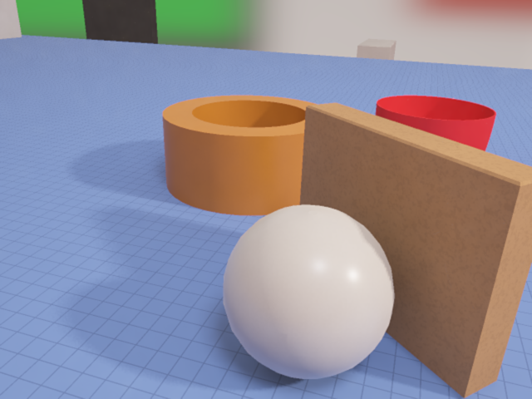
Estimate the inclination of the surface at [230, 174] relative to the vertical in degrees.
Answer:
0
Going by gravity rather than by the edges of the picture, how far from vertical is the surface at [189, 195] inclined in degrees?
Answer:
0
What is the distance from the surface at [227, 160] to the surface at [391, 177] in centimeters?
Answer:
11.9
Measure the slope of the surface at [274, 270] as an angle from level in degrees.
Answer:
50
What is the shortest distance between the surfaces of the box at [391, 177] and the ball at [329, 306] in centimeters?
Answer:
0.7
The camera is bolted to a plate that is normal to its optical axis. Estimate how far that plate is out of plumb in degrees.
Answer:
24
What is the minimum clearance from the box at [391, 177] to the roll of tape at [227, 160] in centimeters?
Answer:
4.7
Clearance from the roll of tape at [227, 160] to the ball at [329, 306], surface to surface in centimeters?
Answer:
8.9
